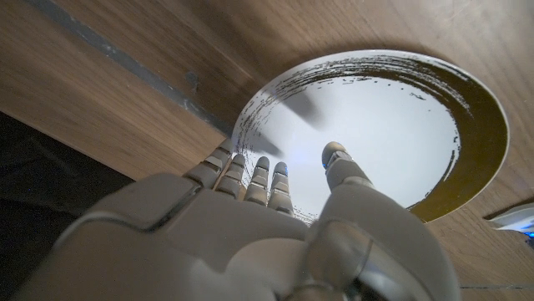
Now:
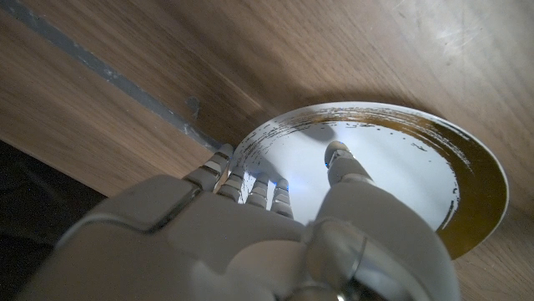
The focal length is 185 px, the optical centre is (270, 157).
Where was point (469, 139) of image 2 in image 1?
[467, 79]
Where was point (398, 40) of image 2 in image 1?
out of view
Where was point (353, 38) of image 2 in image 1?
out of view
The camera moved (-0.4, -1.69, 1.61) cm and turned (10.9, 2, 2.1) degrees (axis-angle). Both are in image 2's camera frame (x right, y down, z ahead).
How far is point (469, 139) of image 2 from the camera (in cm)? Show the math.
Match in image 1: (467, 79)
Lens distortion: small, but non-square pixels can throw off triangulation
Depth by eye: about 12.9 cm
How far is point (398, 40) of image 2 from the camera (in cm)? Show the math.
Match in image 1: out of view, so can't triangulate
Depth by eye: about 10.9 cm
